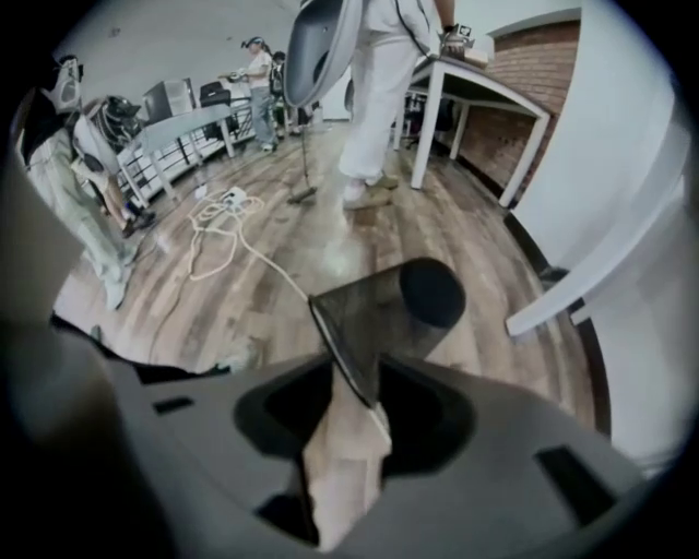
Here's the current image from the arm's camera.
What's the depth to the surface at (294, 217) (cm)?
72.2 centimeters
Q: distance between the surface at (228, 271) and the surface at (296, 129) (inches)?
148.0 inches
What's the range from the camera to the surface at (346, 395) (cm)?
32.4 centimeters
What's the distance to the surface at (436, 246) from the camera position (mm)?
619 millimeters
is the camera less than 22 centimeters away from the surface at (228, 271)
no
